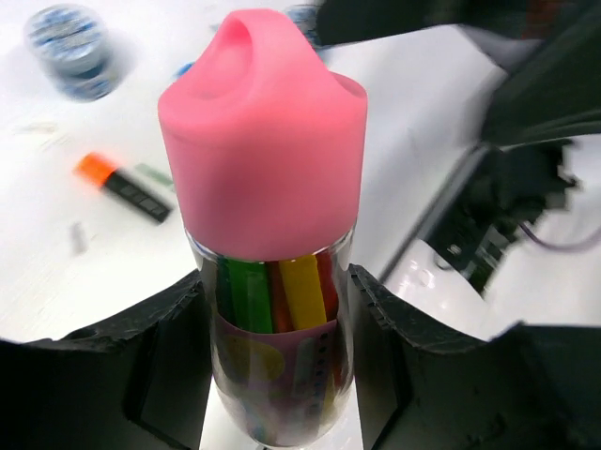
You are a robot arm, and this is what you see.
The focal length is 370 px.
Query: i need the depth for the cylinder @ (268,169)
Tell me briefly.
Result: The cylinder @ (268,169) appears at a camera distance of 2.6 inches.
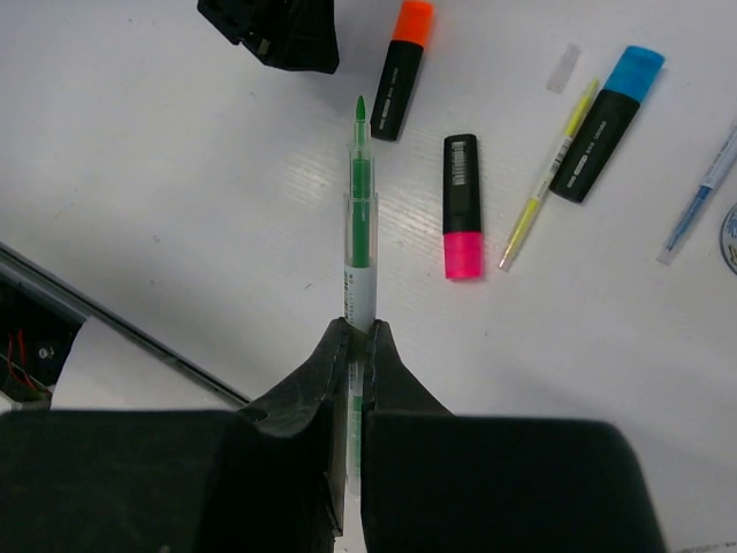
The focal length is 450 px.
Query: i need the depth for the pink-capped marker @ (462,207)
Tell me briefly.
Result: The pink-capped marker @ (462,207) appears at a camera distance of 12.6 inches.
